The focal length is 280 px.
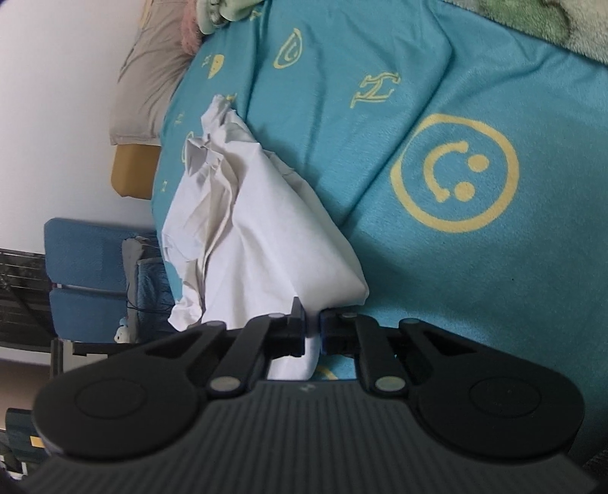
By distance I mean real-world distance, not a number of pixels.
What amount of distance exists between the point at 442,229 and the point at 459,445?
12.7 centimetres

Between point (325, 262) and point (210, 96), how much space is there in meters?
0.533

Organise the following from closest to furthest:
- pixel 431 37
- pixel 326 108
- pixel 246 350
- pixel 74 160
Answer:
pixel 246 350 → pixel 431 37 → pixel 326 108 → pixel 74 160

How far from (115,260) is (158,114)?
0.783 metres

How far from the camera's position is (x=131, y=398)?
44mm

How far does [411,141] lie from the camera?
15.6 centimetres

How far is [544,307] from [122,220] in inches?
57.39

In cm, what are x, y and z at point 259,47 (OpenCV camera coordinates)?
(-8.3, -31.6, 39.3)

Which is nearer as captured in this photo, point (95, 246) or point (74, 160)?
point (74, 160)

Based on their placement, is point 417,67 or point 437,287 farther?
point 417,67

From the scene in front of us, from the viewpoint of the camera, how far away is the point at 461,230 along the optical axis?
13.7cm

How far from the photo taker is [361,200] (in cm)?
18.9

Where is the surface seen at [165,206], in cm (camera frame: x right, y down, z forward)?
(-38.9, -7.9, 69.0)

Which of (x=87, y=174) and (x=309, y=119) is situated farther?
(x=87, y=174)

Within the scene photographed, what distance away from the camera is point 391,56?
19.8cm

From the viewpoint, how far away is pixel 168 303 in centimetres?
100.2

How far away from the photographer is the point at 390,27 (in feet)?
0.651

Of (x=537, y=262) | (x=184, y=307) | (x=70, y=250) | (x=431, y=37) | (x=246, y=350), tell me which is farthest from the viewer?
(x=70, y=250)

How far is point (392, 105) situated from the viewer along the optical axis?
0.577ft

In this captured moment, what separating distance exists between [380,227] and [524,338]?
0.110m

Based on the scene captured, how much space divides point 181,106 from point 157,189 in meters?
0.276

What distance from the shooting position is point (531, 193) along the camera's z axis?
111 mm

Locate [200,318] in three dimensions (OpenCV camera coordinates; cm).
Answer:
(-13.4, 10.3, 32.1)
